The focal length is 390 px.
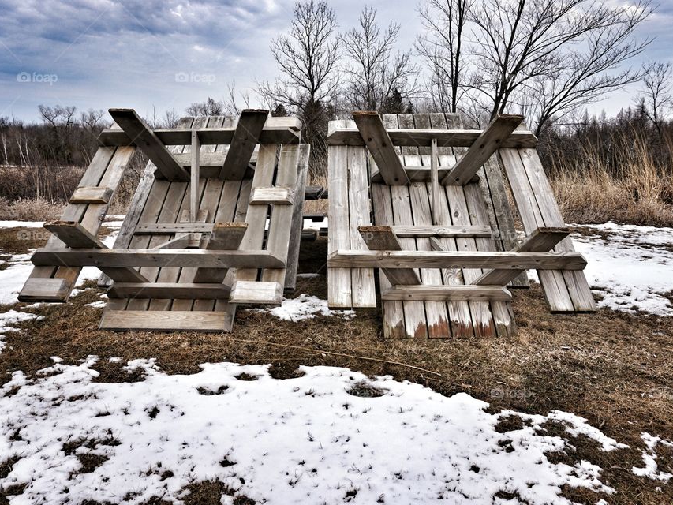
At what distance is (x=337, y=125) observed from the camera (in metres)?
3.65

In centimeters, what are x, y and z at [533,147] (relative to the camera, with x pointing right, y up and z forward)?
(182, 96, 362)

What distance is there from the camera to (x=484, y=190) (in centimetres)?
388

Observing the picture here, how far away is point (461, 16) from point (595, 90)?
18.4ft

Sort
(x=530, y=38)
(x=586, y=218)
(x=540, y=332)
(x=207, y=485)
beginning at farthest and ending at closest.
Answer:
(x=530, y=38) > (x=586, y=218) > (x=540, y=332) > (x=207, y=485)

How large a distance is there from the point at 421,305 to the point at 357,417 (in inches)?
52.5

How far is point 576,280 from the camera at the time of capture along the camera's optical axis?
9.55 feet

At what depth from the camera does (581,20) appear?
43.9ft

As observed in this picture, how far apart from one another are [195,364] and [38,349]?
1.22m

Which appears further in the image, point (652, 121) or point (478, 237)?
point (652, 121)

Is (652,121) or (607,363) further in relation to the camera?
(652,121)

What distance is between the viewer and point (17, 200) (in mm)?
11021

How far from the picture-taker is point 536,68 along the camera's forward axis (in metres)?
13.9

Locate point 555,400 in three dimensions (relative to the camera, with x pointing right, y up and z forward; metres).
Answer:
(1.25, -0.85, 2.25)

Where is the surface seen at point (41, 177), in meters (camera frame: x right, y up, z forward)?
(-9.24, 2.34, 12.33)

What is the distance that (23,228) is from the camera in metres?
7.93

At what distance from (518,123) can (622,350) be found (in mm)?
1877

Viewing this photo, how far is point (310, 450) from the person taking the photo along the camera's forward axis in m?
1.82

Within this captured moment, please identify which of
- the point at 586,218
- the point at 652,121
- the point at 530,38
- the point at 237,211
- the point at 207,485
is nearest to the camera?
the point at 207,485

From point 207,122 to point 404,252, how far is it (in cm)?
315

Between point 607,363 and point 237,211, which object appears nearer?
point 607,363

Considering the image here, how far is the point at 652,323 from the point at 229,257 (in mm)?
3474

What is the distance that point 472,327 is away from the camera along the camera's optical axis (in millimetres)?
3073
